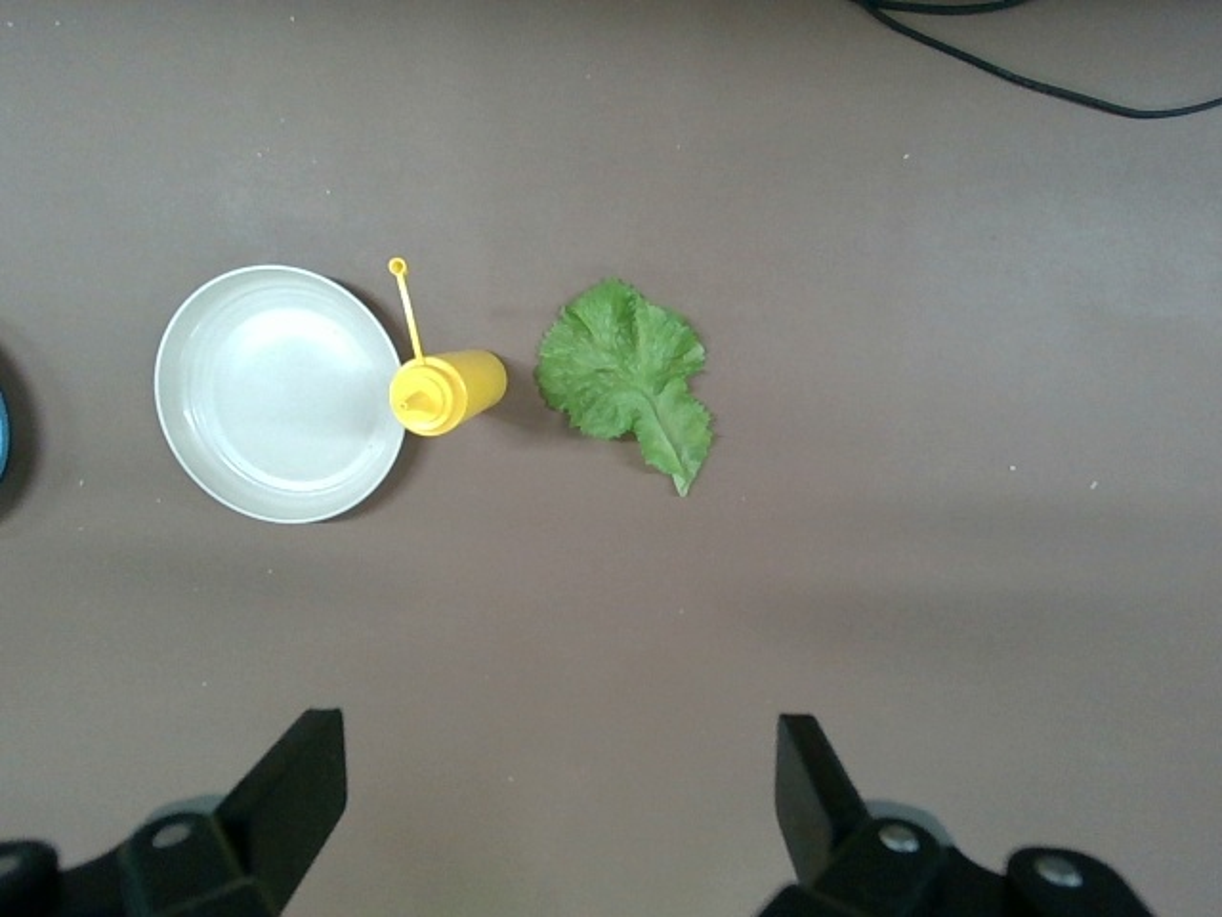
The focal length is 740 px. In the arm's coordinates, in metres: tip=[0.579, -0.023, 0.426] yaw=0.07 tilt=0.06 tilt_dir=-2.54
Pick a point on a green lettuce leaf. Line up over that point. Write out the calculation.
Green lettuce leaf: at (621, 354)
Going straight down, the gripper lands at: (625, 457)
Offset right in the image ≈ -0.001 m
Offset up in the image ≈ 0.081 m
Image right, in the arm's axes = (cos(yaw), sin(yaw)) = (cos(0.07), sin(0.07)) = (0.998, 0.070)
Image up, in the arm's axes = (-sin(yaw), cos(yaw)) = (-0.070, 0.998)
Move = offset right * image right + offset up * image up = -0.001 * (0.998, 0.070) + 0.081 * (-0.070, 0.998) = (-0.007, 0.081) m
Goal = tip + move = (0.579, -0.023) + (-0.007, 0.081) = (0.572, 0.058) m
Length of the move = sqrt((-0.007)^2 + 0.081^2) = 0.081 m
Lined up before moving (within 0.02 m)? 0.081 >= 0.02, so no
